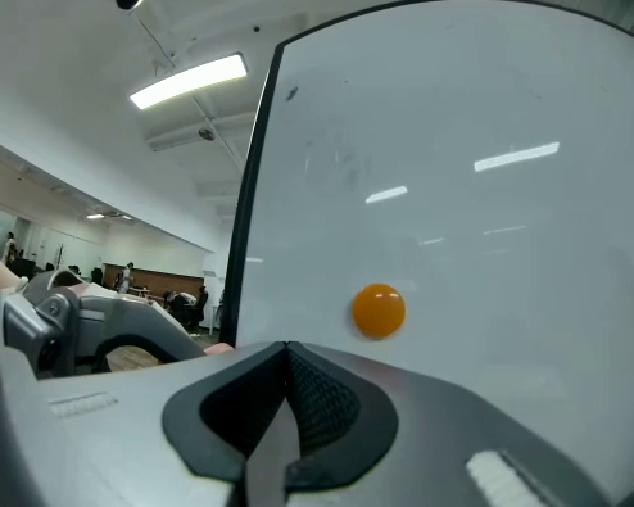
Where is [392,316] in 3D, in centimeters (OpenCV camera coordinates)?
(4.5, 3.7, 11.1)

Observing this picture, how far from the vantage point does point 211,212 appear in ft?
14.432

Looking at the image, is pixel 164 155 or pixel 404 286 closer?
pixel 404 286

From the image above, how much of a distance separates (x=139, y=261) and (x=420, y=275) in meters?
6.703

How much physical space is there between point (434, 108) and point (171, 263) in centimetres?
600.5

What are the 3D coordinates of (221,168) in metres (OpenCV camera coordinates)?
(-1.828, -1.670, 3.279)

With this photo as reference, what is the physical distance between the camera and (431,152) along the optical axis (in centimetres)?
12.4

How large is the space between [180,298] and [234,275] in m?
5.067

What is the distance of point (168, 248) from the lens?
4.455 meters

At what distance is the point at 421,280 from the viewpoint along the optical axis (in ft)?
0.371

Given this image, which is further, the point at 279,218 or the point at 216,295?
the point at 216,295

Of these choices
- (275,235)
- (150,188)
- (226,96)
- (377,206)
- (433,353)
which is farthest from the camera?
(150,188)

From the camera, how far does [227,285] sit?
6.57 inches

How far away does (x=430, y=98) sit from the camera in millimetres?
130

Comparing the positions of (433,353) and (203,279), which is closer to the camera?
(433,353)

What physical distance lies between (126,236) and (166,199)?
10.422 feet

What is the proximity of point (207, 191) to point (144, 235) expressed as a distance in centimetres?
273.9

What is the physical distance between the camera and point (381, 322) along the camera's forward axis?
112mm

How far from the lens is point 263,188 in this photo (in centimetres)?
18.1

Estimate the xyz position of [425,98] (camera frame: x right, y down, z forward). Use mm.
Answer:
(99, -131, 132)

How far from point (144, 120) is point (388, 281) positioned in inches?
150.26

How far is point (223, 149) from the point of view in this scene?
2.796 metres

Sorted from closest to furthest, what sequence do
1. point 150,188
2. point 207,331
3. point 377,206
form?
point 377,206
point 150,188
point 207,331
